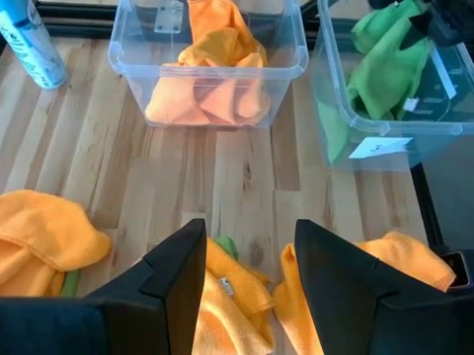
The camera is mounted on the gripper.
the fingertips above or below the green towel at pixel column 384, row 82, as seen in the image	Below.
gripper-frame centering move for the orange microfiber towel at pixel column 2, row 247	Left: 281 mm, then down: 151 mm.
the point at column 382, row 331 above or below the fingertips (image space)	Below.
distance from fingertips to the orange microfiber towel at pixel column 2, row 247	396 mm.
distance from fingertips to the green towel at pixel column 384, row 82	429 mm.
